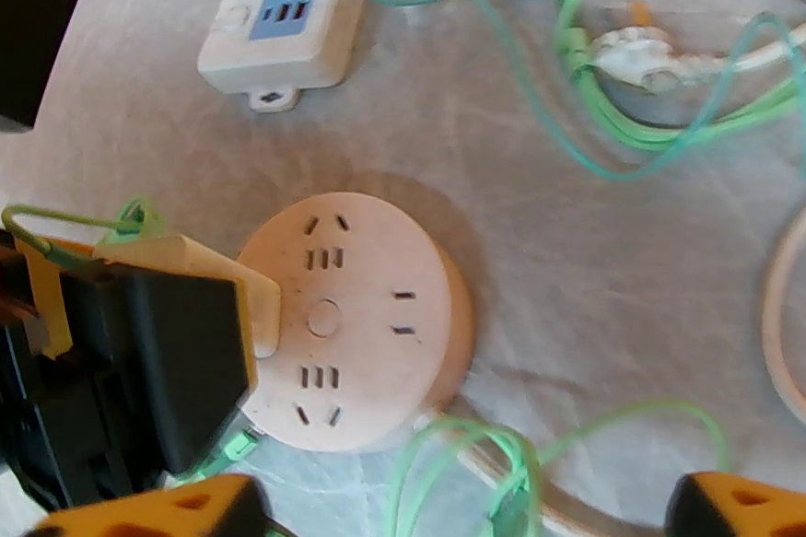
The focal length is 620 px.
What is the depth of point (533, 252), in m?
0.240
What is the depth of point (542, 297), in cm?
23.2
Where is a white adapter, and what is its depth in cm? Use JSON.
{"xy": [377, 312], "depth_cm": 21.7}
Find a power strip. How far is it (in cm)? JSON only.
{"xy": [278, 40], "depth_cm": 28.8}
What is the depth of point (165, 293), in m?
0.138
